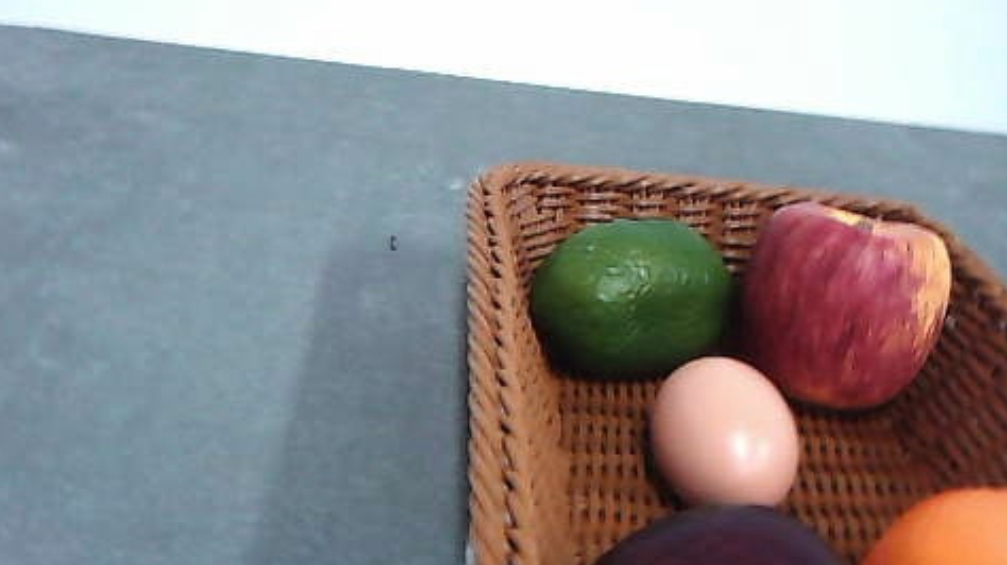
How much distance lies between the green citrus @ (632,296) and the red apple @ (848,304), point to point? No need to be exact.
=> It comes to 73 mm.
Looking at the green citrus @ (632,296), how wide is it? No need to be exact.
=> The green citrus @ (632,296): about 74 mm.
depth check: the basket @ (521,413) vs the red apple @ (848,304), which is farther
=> The red apple is further.
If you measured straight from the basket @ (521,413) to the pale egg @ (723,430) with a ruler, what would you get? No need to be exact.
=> It's about 71 mm.
